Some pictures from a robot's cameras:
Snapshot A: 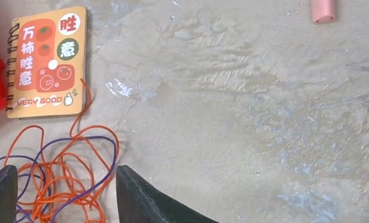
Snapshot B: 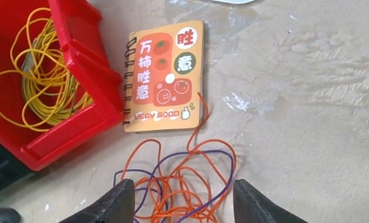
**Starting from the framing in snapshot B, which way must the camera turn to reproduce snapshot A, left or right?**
right

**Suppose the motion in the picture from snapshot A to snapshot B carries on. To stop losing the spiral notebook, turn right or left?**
right

